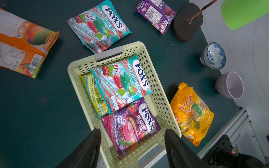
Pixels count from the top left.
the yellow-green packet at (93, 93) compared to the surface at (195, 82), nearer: The yellow-green packet at (93, 93).
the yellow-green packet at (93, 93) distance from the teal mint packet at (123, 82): 9.0 cm.
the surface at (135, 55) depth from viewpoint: 31.2 cm.
